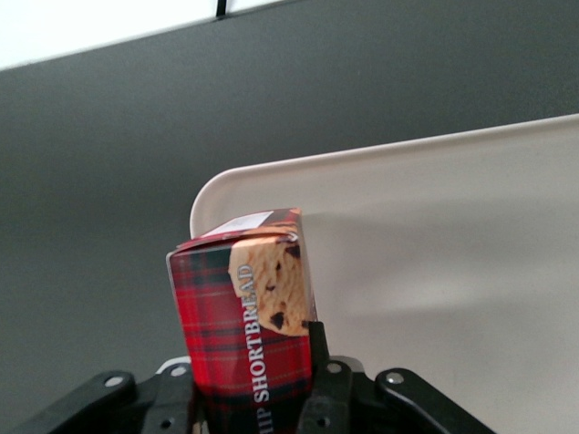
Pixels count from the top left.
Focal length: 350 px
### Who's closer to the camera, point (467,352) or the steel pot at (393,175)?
Steel pot not visible

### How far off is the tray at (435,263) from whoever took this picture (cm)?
21.0

